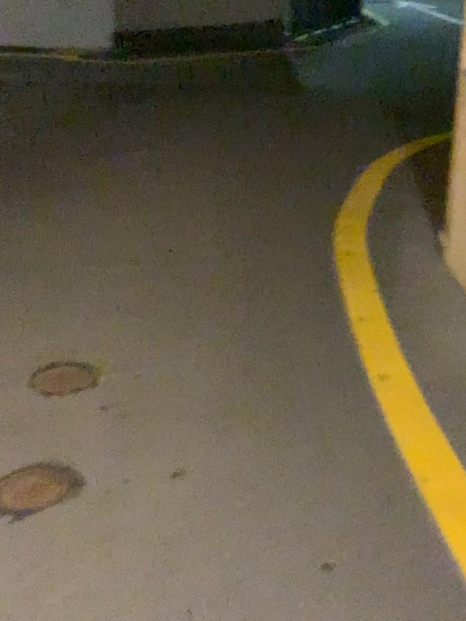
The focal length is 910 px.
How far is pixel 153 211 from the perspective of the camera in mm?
4867

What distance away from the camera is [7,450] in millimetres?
2726

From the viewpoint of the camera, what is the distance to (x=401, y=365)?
322 centimetres

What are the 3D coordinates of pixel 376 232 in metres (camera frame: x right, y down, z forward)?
(0.72, -0.39, 4.53)

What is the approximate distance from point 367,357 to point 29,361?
1.21 meters

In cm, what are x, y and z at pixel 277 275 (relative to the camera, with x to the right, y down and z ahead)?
(20, -15, 403)

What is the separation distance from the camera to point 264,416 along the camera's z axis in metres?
2.91

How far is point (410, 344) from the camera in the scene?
11.1 ft

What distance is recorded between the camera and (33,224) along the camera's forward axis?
4697mm

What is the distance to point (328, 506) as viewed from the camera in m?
2.46

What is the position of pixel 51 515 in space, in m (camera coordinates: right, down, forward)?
(-0.48, 0.54, 2.43)

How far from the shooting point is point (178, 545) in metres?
2.31

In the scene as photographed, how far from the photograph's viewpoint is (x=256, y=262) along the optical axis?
417 cm
